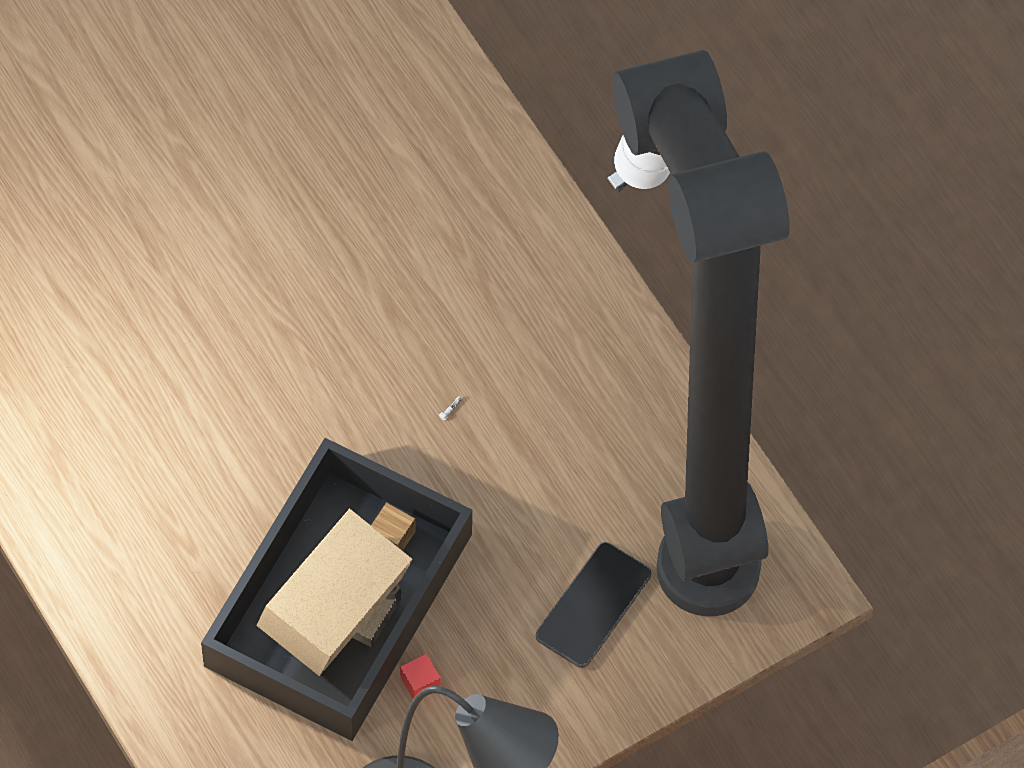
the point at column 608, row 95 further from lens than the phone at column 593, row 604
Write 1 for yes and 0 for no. 1
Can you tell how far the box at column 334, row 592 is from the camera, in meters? It's roughly 4.82 meters from the lens.
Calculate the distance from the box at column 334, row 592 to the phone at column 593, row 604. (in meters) Best guess: 0.33 meters.
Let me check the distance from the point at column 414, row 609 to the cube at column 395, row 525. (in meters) ~0.13 meters
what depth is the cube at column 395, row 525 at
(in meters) The depth is 4.94 meters.
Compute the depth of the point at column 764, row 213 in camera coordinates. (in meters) Approximately 4.29 meters.
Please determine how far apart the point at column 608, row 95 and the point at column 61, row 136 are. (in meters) 1.21 meters
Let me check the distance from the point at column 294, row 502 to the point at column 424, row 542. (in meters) Around 0.17 meters, point to point.
